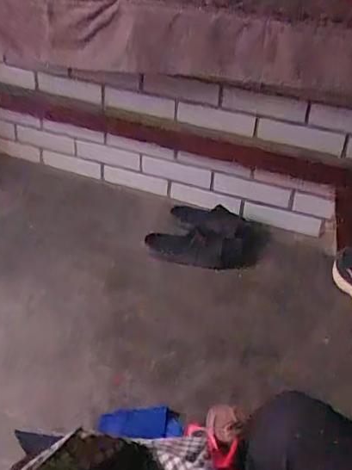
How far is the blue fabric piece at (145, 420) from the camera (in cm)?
96.0
